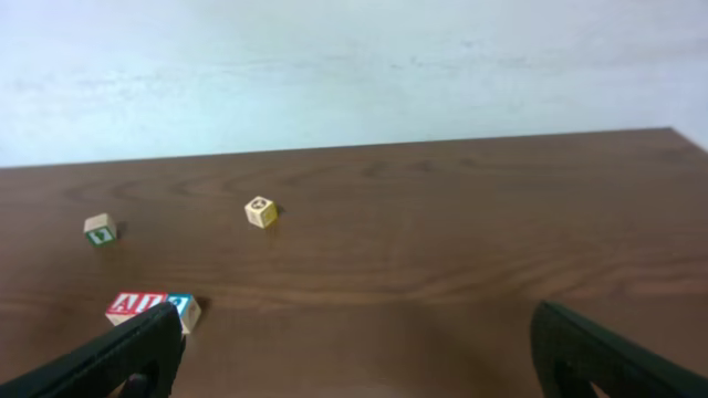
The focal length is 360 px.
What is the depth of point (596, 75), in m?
0.61
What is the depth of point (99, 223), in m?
0.50
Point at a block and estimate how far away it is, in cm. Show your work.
Pixel: (100, 226)
Edges: (95, 217), (105, 244)
Size in the image = √((105 − 95)² + (244 − 217)²) = 29 px
Actual size ≈ 4.1 cm
Distance from the camera = focal length × actual size / size in the image = 360 × 4.1 / 29 = 50.9 cm
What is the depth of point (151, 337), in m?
0.08
